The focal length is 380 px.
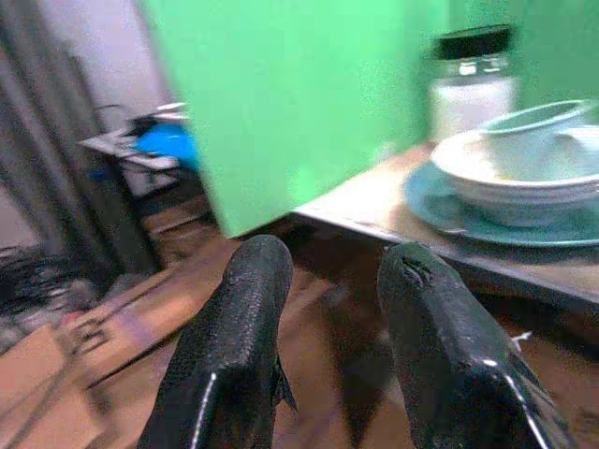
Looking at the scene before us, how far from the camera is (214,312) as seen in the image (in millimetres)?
67

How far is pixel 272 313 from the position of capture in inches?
2.79

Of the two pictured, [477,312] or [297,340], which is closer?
[477,312]

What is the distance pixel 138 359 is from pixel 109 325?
0.307 ft

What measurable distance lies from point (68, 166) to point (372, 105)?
1048 mm

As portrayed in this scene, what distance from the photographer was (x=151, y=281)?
2.279 feet

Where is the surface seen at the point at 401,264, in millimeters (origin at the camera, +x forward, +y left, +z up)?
(84, -22, -8)

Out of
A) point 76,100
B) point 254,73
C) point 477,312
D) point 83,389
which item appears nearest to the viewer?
point 477,312

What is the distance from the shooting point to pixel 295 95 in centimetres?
42.4

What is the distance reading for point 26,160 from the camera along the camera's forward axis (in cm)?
107.7

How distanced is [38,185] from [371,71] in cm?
107.3

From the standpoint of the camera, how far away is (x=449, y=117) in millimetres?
506

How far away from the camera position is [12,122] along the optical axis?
1.034 m

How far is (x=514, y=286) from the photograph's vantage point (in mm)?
292

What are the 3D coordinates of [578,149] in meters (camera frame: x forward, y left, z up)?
(0.297, -0.216, 0.061)

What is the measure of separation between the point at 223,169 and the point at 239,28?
0.138 metres

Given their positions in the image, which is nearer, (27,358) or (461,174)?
(461,174)

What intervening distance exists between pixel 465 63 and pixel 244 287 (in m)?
0.501

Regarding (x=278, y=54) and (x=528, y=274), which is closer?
(x=528, y=274)

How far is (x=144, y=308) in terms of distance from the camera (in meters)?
0.637

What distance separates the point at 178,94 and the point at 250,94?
0.245 feet

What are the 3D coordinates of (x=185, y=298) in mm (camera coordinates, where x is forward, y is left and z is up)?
(638, 195, -122)

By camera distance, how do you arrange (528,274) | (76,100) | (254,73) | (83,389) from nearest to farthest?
(528,274), (254,73), (83,389), (76,100)
